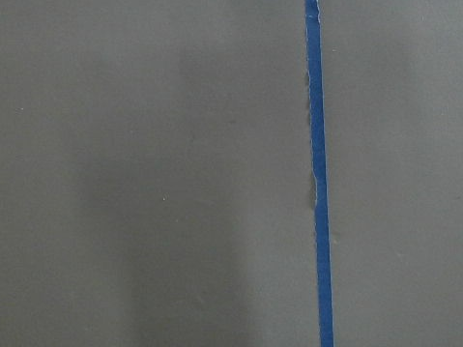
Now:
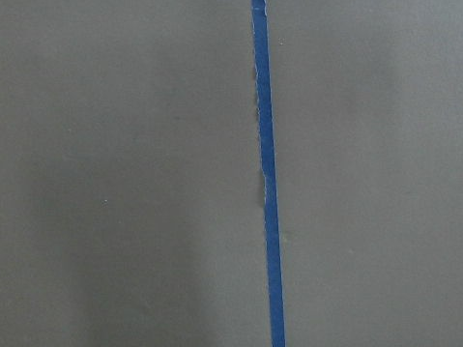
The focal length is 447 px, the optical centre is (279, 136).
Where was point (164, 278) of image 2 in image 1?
[217, 276]
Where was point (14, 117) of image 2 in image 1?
[79, 119]
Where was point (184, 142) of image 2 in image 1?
[238, 145]
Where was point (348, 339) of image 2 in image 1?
[395, 341]
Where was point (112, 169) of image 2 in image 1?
[170, 170]
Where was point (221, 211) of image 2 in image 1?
[273, 212]
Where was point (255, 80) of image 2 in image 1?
[308, 86]
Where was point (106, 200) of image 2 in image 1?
[164, 199]
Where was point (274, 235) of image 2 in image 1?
[324, 236]
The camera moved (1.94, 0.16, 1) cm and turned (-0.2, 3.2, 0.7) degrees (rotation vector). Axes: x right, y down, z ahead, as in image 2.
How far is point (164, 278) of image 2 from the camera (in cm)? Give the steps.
Same point in image 1: (217, 276)
Lens distortion: small
Without the rotation = (217, 276) rotated by (0.2, -3.2, -0.7) degrees = (193, 276)
Shift in x = 193 - 164 = 29 px
Pixels from centre = 193 - 279 = -86 px
Depth = (focal length * move right - pixels from centre * move ahead) / shift = (447 * 1.94 - (-86) * 1) / 29 = (867.18 - (-86)) / 29 = 953.18 / 29 = 32.9 cm
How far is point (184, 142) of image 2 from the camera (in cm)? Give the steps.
Same point in image 1: (238, 145)
Lens distortion: small
Without the rotation = (238, 145) rotated by (0.2, -3.2, -0.7) degrees = (213, 144)
Shift in x = 213 - 184 = 29 px
Pixels from centre = 213 - 279 = -66 px
Depth = (focal length * move right - pixels from centre * move ahead) / shift = (447 * 1.94 - (-66) * 1) / 29 = (867.18 - (-66)) / 29 = 933.18 / 29 = 32.2 cm
